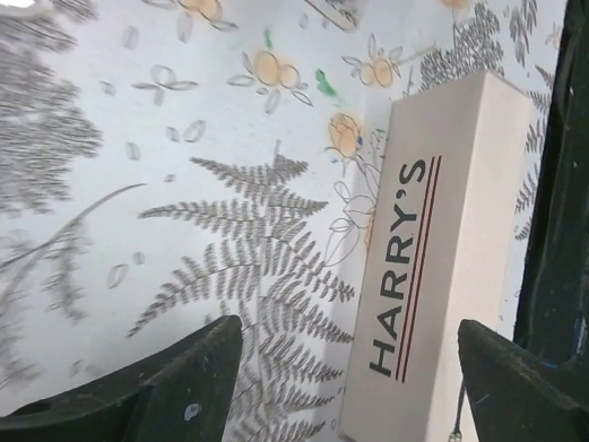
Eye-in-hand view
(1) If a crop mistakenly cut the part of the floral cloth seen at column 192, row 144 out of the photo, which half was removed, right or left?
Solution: left
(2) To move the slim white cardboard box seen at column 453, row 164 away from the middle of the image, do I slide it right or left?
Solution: right
